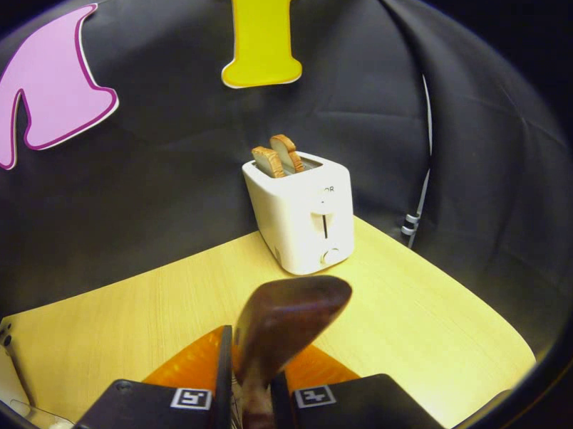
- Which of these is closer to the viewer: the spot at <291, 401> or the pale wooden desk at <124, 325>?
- the spot at <291, 401>
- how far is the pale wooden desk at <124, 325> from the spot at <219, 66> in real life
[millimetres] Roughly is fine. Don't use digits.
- five hundred three millimetres
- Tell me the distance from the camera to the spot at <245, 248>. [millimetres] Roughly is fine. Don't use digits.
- four hundred thirty-three millimetres
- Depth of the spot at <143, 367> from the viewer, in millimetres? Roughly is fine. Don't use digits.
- two hundred millimetres
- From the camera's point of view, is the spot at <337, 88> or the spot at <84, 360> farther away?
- the spot at <337, 88>
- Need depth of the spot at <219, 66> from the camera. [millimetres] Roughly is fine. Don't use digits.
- two hundred seventy-three millimetres
